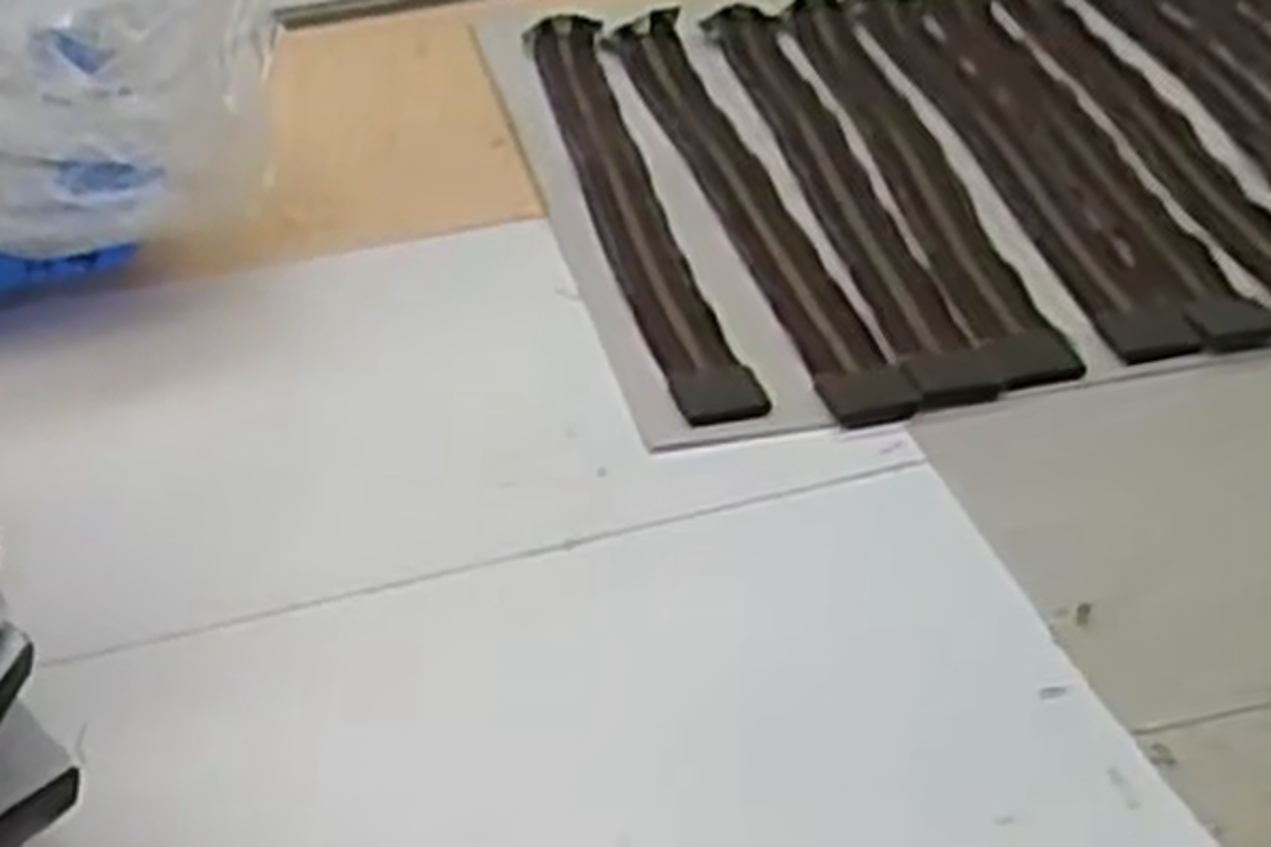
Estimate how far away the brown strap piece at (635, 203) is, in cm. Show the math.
Edge pixels: (545, 18), (730, 422)
True size ≈ 19.9 cm
Size in the image = sqrt((730 - 545)^2 + (422 - 18)^2) = 444 px
Focal length ≈ 1590 px
Distance = focal length * true size / size in the image = 1590 * 19.9 / 444 = 71.3 cm
